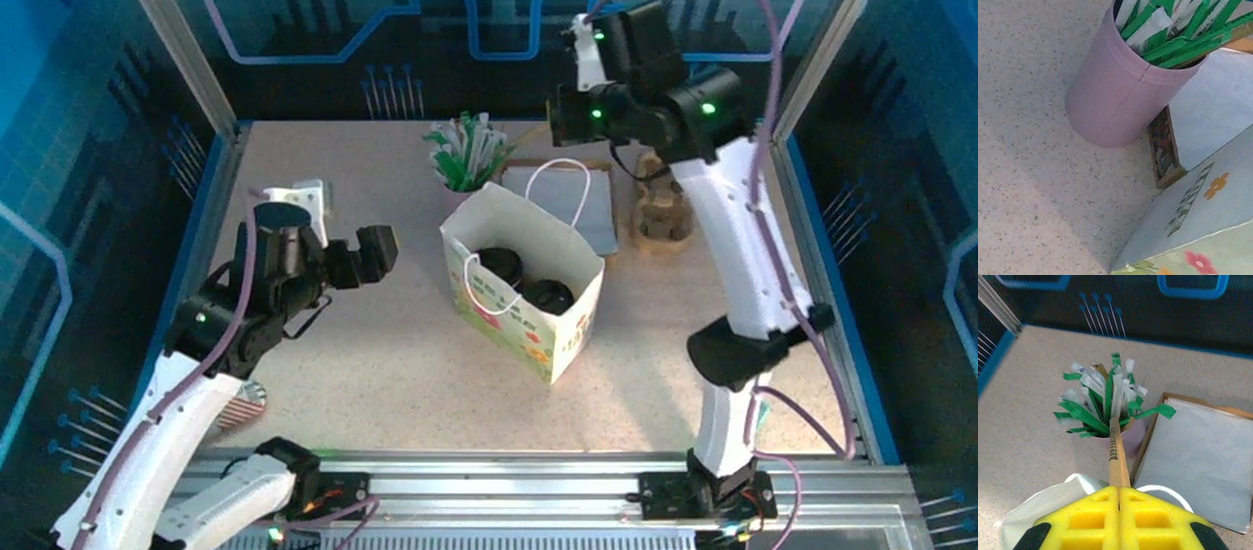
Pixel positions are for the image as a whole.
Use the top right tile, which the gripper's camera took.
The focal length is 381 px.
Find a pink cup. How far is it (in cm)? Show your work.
Pixel: (1114, 89)
Edge pixels: (1083, 63), (1161, 108)
Apparent size = sqrt((1161 - 1083)^2 + (108 - 63)^2) = 90 px
Real size ≈ 9.2 cm
Depth = focal length * real size / apparent size = 381 * 9.2 / 90 = 38.9 cm
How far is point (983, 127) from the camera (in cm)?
41.8
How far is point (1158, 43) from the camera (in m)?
0.32
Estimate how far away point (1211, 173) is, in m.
0.30
